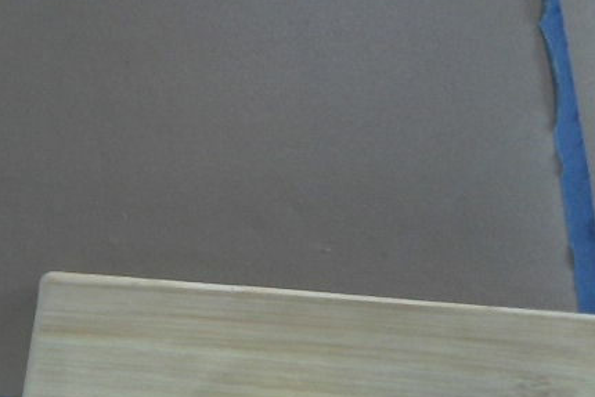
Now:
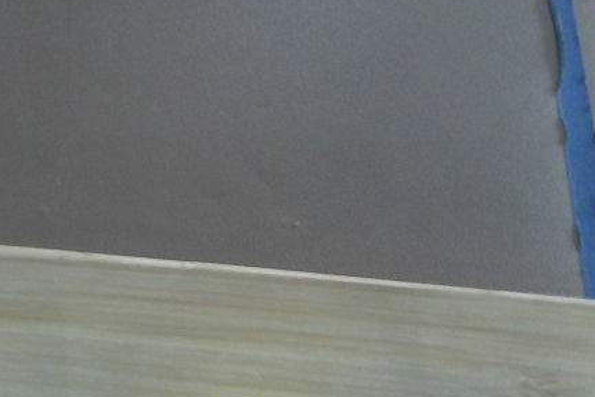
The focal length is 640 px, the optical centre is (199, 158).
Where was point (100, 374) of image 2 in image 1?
[168, 379]
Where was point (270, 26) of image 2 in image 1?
[300, 77]
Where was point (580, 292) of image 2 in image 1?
[574, 305]
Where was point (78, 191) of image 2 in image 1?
[141, 225]
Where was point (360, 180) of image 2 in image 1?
[381, 211]
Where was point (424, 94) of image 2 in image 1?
[435, 134]
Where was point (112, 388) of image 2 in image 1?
[179, 390]
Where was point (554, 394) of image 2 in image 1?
[545, 393]
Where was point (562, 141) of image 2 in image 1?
[558, 173]
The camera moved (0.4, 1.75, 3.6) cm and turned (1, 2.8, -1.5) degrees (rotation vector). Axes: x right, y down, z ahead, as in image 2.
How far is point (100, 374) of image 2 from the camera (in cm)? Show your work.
Match in image 1: (168, 379)
Lens distortion: small
Corrected for the turn = (168, 379) rotated by (-1, -2.8, 1.5) degrees = (130, 391)
Disparity in x = 130 - 100 = 30 px
Pixels from centre = 130 - 199 = -69 px
Depth = (focal length * move right - pixels from centre * move ahead) / disparity = (640 * 0.4 - (-69) * 3.6) / 30 = (256 - (-248.4)) / 30 = 504.4 / 30 = 16.8 cm
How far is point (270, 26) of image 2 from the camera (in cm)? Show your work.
Match in image 1: (300, 77)
Lens distortion: small
Corrected for the turn = (300, 77) rotated by (-1, -2.8, 1.5) degrees = (270, 91)
Disparity in y = 91 - 26 = 65 px
Pixels from centre = 91 - 158 = -67 px
Depth = (focal length * move down - pixels from centre * move ahead) / disparity = (640 * 1.75 - (-67) * 3.6) / 65 = (1120 - (-241.2)) / 65 = 1361.2 / 65 = 20.9 cm
